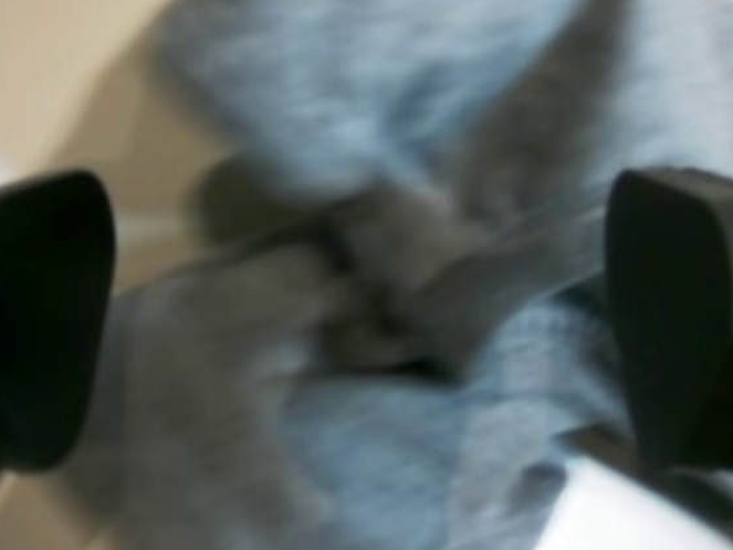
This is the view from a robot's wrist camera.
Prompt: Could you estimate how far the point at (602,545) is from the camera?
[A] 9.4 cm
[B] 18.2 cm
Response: B

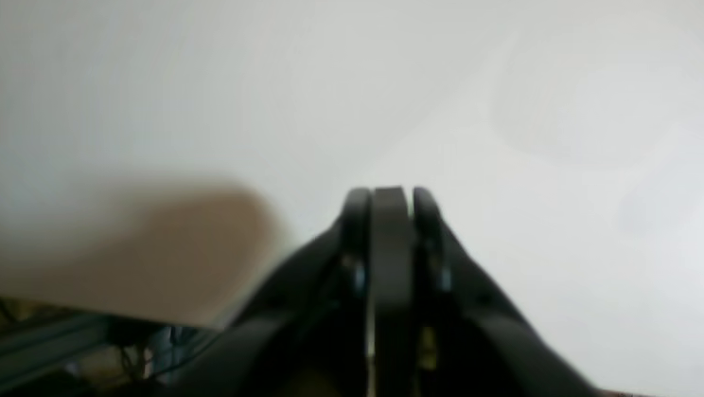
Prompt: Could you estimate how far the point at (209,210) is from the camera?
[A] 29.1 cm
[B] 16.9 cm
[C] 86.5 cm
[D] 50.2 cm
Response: B

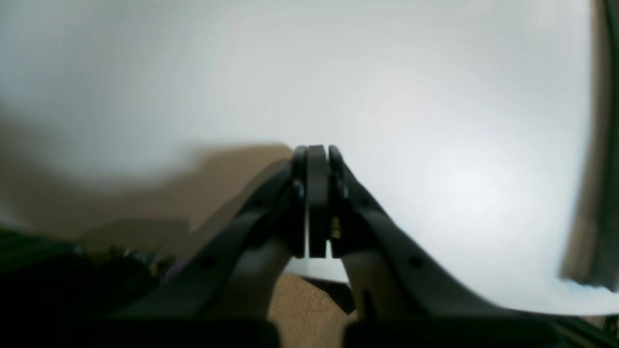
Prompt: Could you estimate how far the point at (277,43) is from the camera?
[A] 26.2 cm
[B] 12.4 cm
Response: B

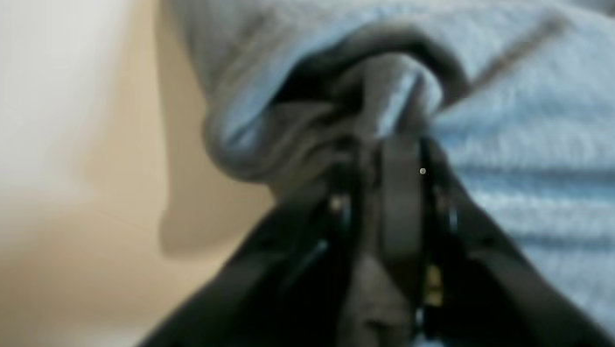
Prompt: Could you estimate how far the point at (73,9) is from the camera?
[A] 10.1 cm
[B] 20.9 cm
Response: B

